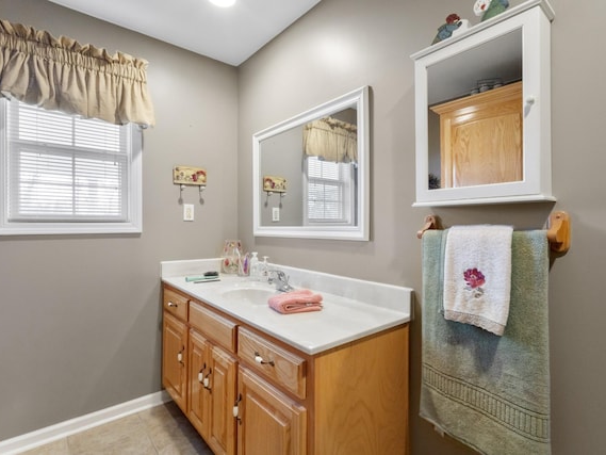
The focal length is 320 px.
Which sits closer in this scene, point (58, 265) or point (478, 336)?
point (478, 336)

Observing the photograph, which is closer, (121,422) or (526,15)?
(526,15)

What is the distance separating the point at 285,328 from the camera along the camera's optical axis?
1160mm

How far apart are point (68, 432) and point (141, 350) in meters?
0.56

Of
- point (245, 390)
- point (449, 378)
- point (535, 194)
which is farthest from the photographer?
point (245, 390)

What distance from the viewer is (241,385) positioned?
4.41 ft

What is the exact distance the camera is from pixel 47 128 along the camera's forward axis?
1897mm

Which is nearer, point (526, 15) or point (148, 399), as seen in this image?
point (526, 15)

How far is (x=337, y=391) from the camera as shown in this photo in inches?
41.8

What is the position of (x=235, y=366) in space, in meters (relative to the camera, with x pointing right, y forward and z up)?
(-0.29, 1.39, -0.60)

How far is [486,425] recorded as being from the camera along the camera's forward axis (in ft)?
3.33

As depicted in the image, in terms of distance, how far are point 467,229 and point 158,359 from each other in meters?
2.18

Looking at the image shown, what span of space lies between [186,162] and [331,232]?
128 cm

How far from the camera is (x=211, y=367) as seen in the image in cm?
158

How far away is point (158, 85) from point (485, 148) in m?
2.11

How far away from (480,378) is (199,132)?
2.28 m

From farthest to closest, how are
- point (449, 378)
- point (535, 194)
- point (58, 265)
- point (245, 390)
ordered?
point (58, 265), point (245, 390), point (449, 378), point (535, 194)

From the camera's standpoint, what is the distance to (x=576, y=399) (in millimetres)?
949

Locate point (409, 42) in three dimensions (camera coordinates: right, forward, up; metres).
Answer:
(0.46, 1.37, 0.81)

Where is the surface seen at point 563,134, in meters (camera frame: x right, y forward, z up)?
(0.80, 0.96, 0.29)

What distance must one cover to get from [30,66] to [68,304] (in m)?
1.34

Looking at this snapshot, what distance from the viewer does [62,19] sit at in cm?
190

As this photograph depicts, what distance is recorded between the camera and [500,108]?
41.9 inches
